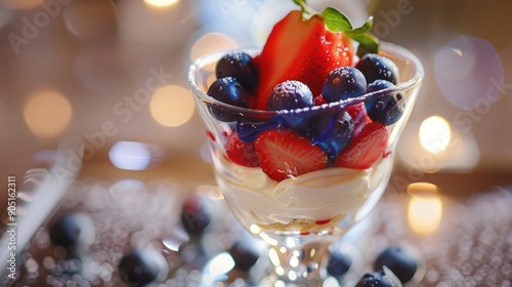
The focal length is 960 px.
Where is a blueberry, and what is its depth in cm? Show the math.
Pixel: (329, 130)
Edge pixels: (297, 129), (353, 131)
Size in the image = sqrt((353 - 297)^2 + (131 - 129)^2) = 56 px
Real size ≈ 1.6 cm
Depth = focal length * real size / size in the image = 960 * 1.6 / 56 = 27.4 cm
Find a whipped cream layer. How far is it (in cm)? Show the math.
Pixel: (298, 193)
Edge pixels: (224, 195), (382, 189)
Size in the image = sqrt((382 - 224)^2 + (195 - 189)^2) = 158 px
Real size ≈ 4.6 cm
Depth = focal length * real size / size in the image = 960 * 4.6 / 158 = 27.9 cm
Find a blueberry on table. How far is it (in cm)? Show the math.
Pixel: (73, 232)
Edge pixels: (49, 233), (94, 232)
Size in the image = sqrt((94 - 49)^2 + (233 - 232)^2) = 45 px
Real size ≈ 1.6 cm
Depth = focal length * real size / size in the image = 960 * 1.6 / 45 = 34.1 cm
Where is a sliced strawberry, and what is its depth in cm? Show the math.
Pixel: (301, 54)
Edge pixels: (251, 107), (340, 32)
Size in the image = sqrt((340 - 251)^2 + (107 - 32)^2) = 116 px
Real size ≈ 3.4 cm
Depth = focal length * real size / size in the image = 960 * 3.4 / 116 = 28.1 cm
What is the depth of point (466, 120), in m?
0.45
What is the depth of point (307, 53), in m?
0.28
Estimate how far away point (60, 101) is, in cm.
48.4
